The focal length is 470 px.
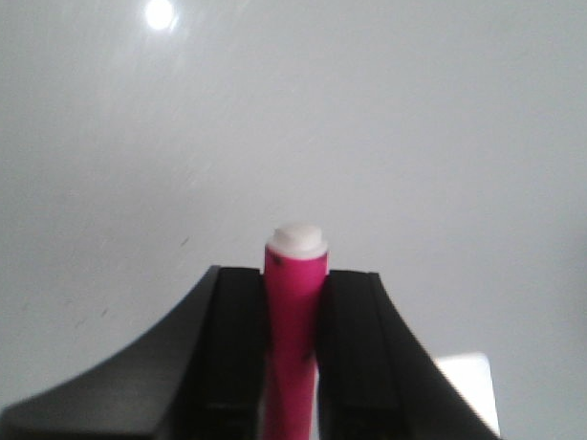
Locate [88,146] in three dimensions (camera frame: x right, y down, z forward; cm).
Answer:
(-9.6, -3.4, 22.0)

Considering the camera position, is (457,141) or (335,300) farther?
(457,141)

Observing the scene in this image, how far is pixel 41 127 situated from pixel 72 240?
2.14 inches

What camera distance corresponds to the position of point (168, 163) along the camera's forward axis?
0.224 metres

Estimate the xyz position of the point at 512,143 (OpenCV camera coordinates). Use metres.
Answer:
(0.113, -0.039, 0.240)

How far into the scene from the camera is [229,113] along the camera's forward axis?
227mm

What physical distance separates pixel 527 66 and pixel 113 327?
242 mm

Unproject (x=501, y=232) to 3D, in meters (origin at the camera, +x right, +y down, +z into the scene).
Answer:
(0.105, 0.006, 0.238)

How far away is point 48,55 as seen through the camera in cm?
21.8

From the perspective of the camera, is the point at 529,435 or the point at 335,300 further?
the point at 529,435

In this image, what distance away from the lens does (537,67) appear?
0.794ft

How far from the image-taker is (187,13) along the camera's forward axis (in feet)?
0.734

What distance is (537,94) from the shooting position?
24.2 cm

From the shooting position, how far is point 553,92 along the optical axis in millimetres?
243

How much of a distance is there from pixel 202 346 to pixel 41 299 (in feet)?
0.532

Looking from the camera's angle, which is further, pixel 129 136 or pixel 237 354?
pixel 129 136

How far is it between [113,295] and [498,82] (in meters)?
0.217

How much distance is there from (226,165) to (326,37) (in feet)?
0.266

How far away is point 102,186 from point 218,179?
0.053 m

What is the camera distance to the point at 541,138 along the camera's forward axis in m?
0.242

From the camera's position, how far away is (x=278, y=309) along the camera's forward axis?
0.364 feet
